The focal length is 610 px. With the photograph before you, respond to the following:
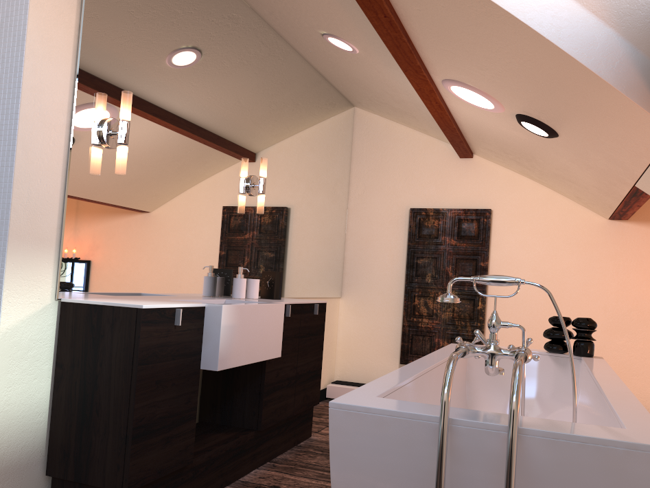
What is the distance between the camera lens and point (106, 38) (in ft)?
7.97

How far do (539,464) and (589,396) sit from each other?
130cm

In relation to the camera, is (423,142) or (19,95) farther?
(423,142)

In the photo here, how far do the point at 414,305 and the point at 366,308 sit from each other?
0.43 m

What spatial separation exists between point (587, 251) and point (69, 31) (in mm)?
3821

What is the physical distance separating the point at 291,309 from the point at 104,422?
1.36 m

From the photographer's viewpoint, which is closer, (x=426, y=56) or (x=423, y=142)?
(x=426, y=56)

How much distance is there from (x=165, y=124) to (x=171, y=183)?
0.88 ft

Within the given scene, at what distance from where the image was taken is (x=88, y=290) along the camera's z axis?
2.35m

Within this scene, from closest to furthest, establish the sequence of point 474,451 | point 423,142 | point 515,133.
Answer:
point 474,451 → point 515,133 → point 423,142

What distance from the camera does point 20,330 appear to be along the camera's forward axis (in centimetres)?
206

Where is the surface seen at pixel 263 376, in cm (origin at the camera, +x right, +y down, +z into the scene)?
(-31, 67, 304)

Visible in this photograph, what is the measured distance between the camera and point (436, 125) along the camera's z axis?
4.53 metres

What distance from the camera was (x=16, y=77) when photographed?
2067mm

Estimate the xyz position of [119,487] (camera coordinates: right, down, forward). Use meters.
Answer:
(-0.72, 0.85, 2.08)

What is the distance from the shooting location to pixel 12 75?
2073 mm

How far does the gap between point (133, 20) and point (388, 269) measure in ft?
10.1

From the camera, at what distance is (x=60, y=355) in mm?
2198

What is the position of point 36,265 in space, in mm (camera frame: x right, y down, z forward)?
(-1015, 76, 2118)

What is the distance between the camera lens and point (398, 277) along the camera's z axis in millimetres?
5065

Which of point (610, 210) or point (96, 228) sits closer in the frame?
point (96, 228)

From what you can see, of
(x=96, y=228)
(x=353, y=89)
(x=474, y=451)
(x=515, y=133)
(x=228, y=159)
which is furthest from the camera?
(x=353, y=89)

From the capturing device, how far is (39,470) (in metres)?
2.18
